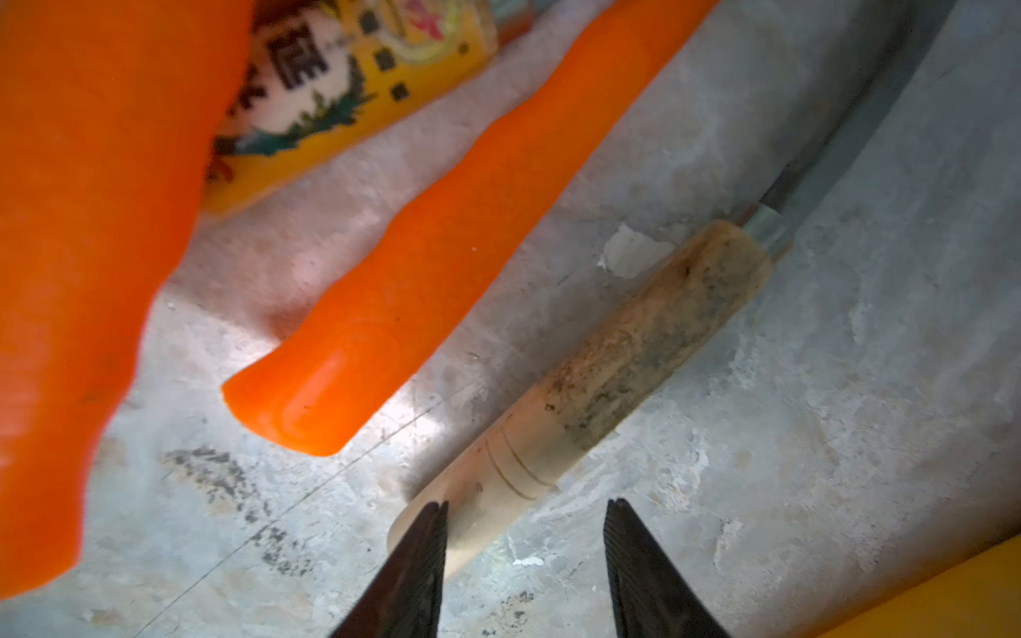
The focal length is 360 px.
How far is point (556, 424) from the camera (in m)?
0.092
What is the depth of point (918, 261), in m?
0.114
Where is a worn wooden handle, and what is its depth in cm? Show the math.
Position in the image: (569, 410)
Edges: (551, 371), (608, 432)
Span in pixels = √((608 - 551)² + (432 - 371)²) = 83 px
Real span ≈ 2.1 cm
Distance from the camera = focal length × real span / span in pixels = 360 × 2.1 / 83 = 9.1 cm
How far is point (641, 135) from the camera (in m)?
0.091
